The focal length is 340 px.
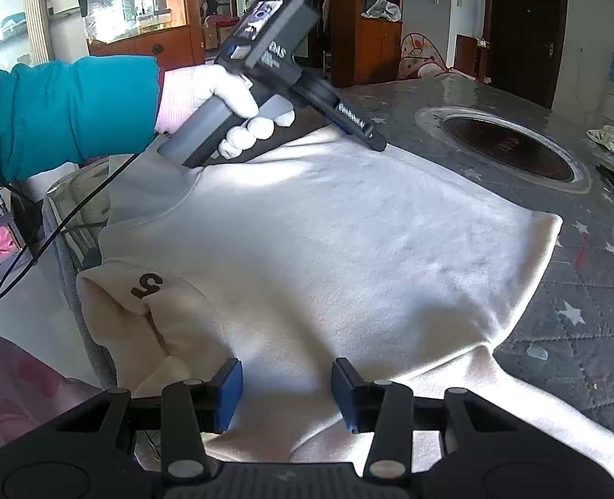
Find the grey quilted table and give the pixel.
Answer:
[586,299]

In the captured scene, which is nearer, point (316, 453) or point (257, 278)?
point (316, 453)

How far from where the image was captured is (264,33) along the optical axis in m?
0.22

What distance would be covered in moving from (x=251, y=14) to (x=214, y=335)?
244 millimetres

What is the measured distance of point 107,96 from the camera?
8.76 inches

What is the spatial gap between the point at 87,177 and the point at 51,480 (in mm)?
427

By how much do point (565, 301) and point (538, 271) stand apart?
3.6 cm

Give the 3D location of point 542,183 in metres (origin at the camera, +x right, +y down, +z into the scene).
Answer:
(0.311, -0.095, 0.370)

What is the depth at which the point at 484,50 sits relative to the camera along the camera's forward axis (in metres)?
3.21

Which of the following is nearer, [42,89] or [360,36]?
[42,89]

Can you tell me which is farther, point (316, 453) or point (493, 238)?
point (493, 238)

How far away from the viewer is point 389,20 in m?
3.11

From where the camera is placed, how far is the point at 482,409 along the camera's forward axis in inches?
2.80

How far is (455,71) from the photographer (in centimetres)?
303.0

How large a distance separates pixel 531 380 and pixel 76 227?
1.279ft

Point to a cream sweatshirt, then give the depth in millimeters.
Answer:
(333, 253), 238 millimeters

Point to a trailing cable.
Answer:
(77,209)

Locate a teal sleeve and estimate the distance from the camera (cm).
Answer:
(33, 114), 19.1 cm

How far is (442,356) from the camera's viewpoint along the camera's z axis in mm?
162

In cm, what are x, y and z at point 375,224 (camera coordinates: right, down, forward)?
(5.3, -2.0, 26.6)

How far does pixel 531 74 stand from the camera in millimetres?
3207
